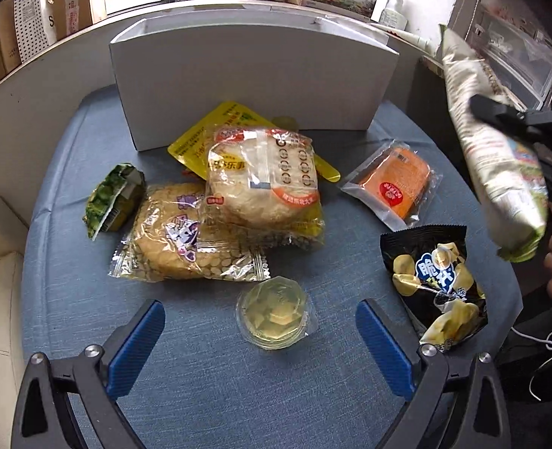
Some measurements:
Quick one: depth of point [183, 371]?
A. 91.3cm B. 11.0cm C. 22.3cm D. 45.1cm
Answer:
B
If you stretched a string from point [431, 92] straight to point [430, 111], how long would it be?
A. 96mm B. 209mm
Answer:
A
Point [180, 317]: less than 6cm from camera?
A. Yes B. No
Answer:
B
